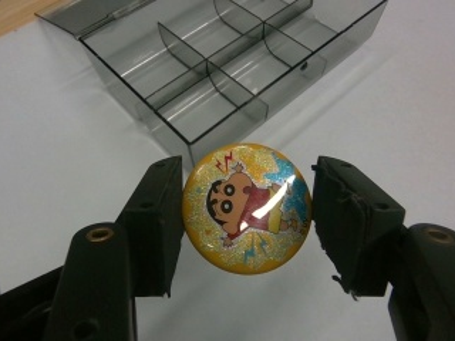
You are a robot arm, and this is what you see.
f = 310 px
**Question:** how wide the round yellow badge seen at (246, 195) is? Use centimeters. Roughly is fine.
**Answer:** 4cm

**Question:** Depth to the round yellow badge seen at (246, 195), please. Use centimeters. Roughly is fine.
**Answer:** 9cm

